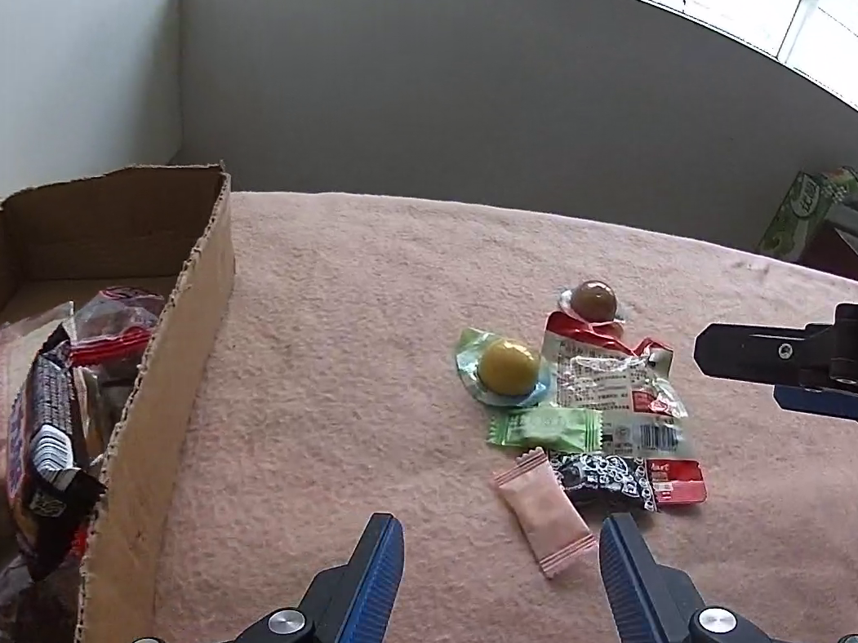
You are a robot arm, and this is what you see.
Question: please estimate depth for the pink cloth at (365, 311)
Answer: 24.3 centimetres

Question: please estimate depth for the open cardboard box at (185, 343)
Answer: 15.7 centimetres

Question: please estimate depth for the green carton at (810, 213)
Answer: 80.2 centimetres

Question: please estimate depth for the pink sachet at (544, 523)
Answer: 18.1 centimetres

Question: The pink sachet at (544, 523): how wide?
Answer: 2.1 centimetres

